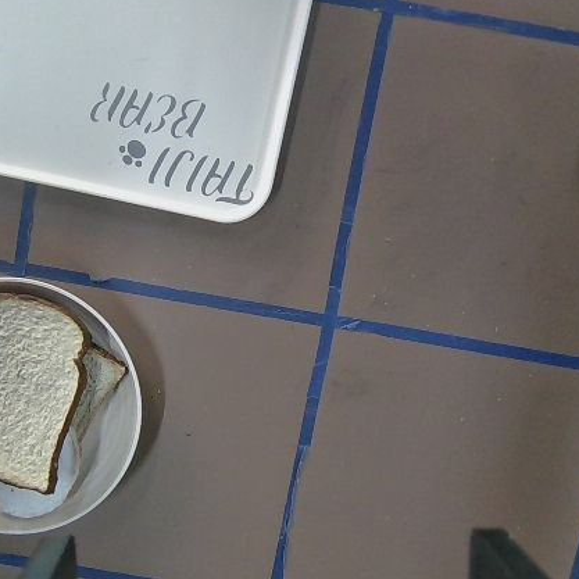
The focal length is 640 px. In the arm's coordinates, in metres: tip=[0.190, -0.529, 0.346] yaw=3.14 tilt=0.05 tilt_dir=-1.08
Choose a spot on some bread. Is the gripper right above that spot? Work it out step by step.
Bread: pixel (10, 390)
Where the gripper would land: (249, 367)
Gap right in the image ≈ -0.179 m
Gap up in the image ≈ -0.010 m
Image right, in the arm's axes = (cos(yaw), sin(yaw)) = (cos(3.14), sin(3.14)) = (-1.000, 0.002)
Image up, in the arm's axes = (-sin(yaw), cos(yaw)) = (-0.002, -1.000)
Move = gap right × image right + gap up × image up = -0.179 × (-1.000, 0.002) + (-0.010) × (-0.002, -1.000) = (0.179, 0.010) m
New position = tip + move = (0.190, -0.529) + (0.179, 0.010) = (0.369, -0.519) m
Distance to move = √(0.179² + 0.010²) = 0.179 m
Lined up (within 0.02 m)? 0.179 ≥ 0.02, so no
